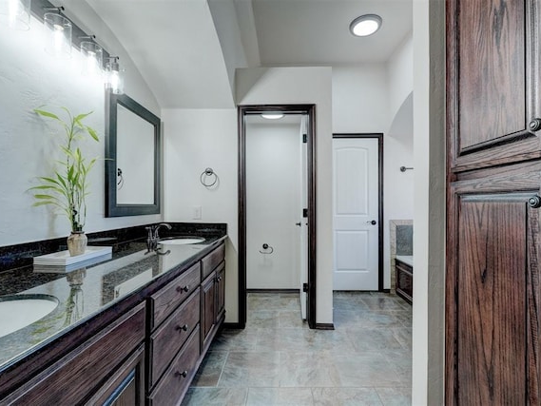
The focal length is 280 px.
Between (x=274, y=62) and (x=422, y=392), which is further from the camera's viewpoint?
(x=274, y=62)

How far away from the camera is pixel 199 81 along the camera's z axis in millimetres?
2308

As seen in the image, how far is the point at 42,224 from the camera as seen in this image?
4.34 ft

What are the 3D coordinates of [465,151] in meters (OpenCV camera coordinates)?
(0.61, -0.16, 0.86)

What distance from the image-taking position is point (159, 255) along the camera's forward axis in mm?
1504

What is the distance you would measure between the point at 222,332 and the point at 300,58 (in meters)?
3.10

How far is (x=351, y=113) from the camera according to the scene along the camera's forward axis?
3561 millimetres

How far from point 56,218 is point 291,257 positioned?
9.12 ft

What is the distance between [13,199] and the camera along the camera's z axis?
1188 millimetres

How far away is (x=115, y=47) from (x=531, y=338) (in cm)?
254

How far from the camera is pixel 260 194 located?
3.76 meters

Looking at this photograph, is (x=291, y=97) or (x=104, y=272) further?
(x=291, y=97)

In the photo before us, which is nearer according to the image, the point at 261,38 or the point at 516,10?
the point at 516,10

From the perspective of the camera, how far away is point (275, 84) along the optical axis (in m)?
2.59

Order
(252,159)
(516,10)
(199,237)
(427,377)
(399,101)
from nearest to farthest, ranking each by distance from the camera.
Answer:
(516,10) → (427,377) → (199,237) → (399,101) → (252,159)

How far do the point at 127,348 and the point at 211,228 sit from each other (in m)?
1.68

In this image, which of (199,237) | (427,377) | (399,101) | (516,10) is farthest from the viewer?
(399,101)

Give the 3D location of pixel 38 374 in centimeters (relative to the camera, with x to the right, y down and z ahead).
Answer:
(-48, 36, 60)

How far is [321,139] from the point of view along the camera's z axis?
2545mm

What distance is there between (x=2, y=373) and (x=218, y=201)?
2130mm

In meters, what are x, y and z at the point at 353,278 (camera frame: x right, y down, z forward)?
(1.09, 0.99, 3.63)

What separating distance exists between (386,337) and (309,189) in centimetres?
145

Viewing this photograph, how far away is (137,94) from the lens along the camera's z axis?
220 centimetres
